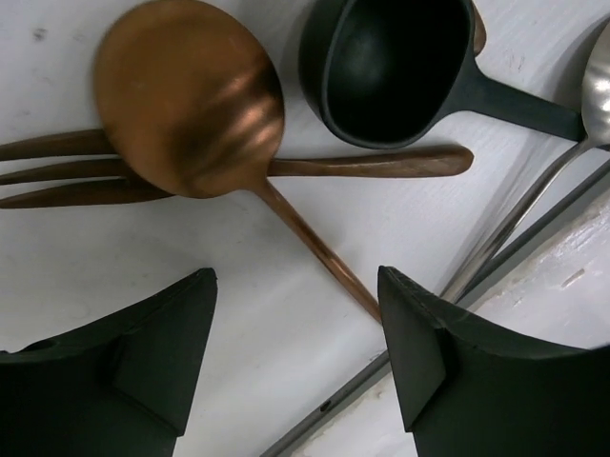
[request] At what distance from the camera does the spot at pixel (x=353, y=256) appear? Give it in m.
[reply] The camera is 0.17 m from the spot at pixel (x=353, y=256).
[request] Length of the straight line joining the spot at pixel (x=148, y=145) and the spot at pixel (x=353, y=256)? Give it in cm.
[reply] The distance is about 10 cm.
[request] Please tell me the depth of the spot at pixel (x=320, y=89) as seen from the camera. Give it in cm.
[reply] The depth is 9 cm.
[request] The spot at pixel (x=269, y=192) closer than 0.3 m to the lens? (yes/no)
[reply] Yes
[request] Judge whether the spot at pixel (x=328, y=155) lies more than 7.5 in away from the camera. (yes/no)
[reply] No
